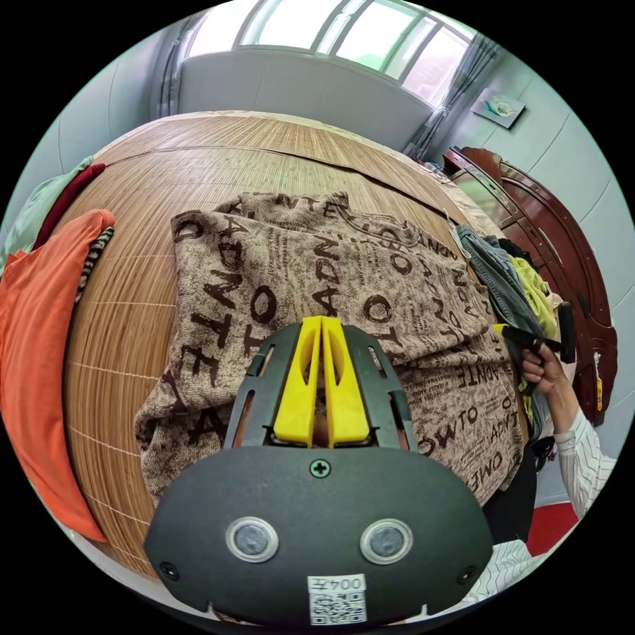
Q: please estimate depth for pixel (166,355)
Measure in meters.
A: 0.155 m or so.
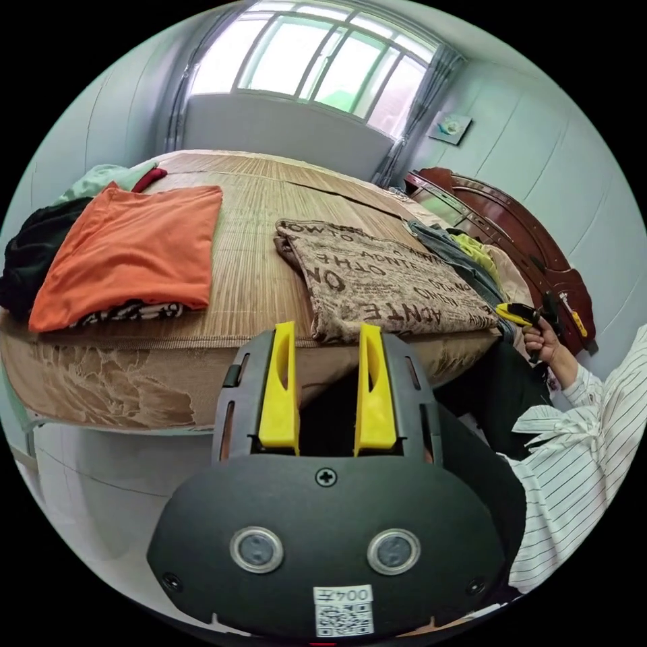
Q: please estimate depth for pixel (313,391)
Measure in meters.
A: 0.321 m or so.
